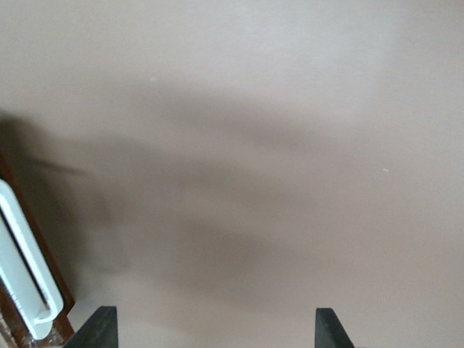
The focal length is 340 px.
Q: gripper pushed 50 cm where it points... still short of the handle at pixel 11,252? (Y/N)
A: N
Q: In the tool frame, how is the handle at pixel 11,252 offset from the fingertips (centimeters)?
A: Left 23.6 cm; down 5.3 cm; forward 19.9 cm
